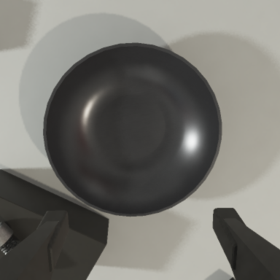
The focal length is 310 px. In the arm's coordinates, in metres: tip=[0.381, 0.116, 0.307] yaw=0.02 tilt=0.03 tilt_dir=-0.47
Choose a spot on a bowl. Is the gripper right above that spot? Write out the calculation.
Bowl: at (132, 129)
Spot straight below the gripper: (130, 118)
Gap right in the image ≈ 0.003 m
Gap up in the image ≈ -0.012 m
Image right, in the arm's axes = (cos(yaw), sin(yaw)) = (cos(0.02), sin(0.02)) = (1.000, 0.020)
Image up, in the arm's axes = (-sin(yaw), cos(yaw)) = (-0.020, 1.000)
Move = gap right × image right + gap up × image up = 0.003 × (1.000, 0.020) + (-0.012) × (-0.020, 1.000) = (0.003, -0.012) m
Target = tip + move = (0.381, 0.116) + (0.003, -0.012) = (0.384, 0.104) m
Length of the move = √(0.003² + (-0.012)²) = 0.012 m
Lined up (within 0.02 m)? 0.012 < 0.02, so yes
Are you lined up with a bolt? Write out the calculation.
Bolt: at (1, 238)
Spot straight below the gripper: (130, 118)
Gap right in the image ≈ -0.129 m
Gap up in the image ≈ -0.099 m
Image right, in the arm's axes = (cos(yaw), sin(yaw)) = (cos(0.02), sin(0.02)) = (1.000, 0.020)
Image up, in the arm's axes = (-sin(yaw), cos(yaw)) = (-0.020, 1.000)
Move = gap right × image right + gap up × image up = -0.129 × (1.000, 0.020) + (-0.099) × (-0.020, 1.000) = (-0.127, -0.102) m
Target = tip + move = (0.381, 0.116) + (-0.127, -0.102) = (0.254, 0.014) m
Length of the move = √((-0.127)² + (-0.102)²) = 0.163 m
Lined up (within 0.02 m)? 0.163 ≥ 0.02, so no
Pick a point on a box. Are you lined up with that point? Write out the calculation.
Box: at (25, 218)
Spot straight below the gripper: (130, 118)
Gap right in the image ≈ -0.112 m
Gap up in the image ≈ -0.092 m
Image right, in the arm's axes = (cos(yaw), sin(yaw)) = (cos(0.02), sin(0.02)) = (1.000, 0.020)
Image up, in the arm's axes = (-sin(yaw), cos(yaw)) = (-0.020, 1.000)
Move = gap right × image right + gap up × image up = -0.112 × (1.000, 0.020) + (-0.092) × (-0.020, 1.000) = (-0.110, -0.094) m
Target = tip + move = (0.381, 0.116) + (-0.110, -0.094) = (0.271, 0.022) m
Length of the move = √((-0.110)² + (-0.094)²) = 0.145 m
Lined up (within 0.02 m)? 0.145 ≥ 0.02, so no
